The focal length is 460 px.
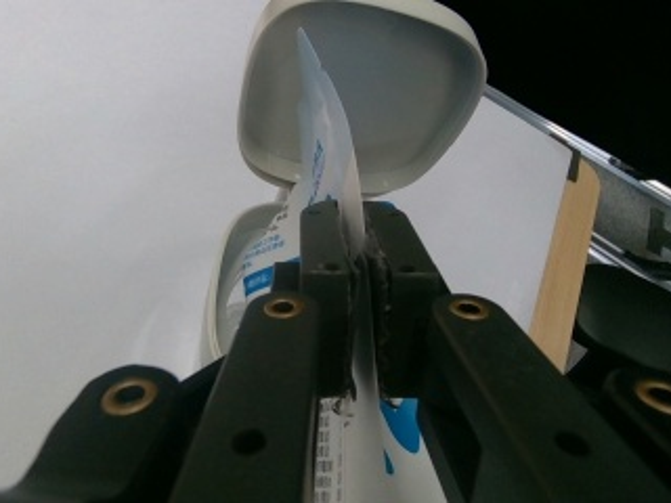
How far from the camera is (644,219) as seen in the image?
58.83 inches

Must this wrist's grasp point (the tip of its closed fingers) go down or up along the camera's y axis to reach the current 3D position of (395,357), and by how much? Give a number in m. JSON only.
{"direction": "down", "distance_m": 0.018}

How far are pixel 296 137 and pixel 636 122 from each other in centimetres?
139.1

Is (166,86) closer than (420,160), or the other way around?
(420,160)

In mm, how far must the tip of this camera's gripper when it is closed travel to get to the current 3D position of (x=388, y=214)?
14

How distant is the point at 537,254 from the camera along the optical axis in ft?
1.155

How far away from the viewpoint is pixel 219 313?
0.491 feet

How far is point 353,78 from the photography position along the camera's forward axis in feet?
0.475

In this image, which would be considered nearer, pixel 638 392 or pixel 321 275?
pixel 638 392

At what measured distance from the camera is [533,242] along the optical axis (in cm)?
35.6

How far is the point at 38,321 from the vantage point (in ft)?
0.729

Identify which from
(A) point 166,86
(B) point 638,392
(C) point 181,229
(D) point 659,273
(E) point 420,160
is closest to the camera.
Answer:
(B) point 638,392

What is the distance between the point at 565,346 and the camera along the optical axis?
33.5cm

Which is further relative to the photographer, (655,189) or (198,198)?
(655,189)

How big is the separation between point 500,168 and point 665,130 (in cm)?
116.1

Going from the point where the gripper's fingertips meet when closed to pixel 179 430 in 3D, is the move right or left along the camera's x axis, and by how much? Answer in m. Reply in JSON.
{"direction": "left", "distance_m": 0.026}

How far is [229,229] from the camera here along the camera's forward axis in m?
0.162

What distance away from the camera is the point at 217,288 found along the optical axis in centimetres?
15.0

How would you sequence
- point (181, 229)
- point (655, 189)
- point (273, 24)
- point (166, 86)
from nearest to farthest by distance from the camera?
point (273, 24) < point (181, 229) < point (166, 86) < point (655, 189)

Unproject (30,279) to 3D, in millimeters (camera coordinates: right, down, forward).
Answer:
(-159, 15, 230)

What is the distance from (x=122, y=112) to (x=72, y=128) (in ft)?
0.110

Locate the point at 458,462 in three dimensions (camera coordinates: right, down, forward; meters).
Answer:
(0.019, 0.032, 0.070)

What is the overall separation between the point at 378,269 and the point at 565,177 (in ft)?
1.238

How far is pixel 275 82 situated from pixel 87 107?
20.8 cm

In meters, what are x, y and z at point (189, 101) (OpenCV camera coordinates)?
(-0.103, -0.106, 0.316)

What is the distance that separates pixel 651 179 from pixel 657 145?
159 mm

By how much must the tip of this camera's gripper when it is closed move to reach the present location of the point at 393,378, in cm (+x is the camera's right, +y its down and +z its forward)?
(0.5, 2.3, -2.3)
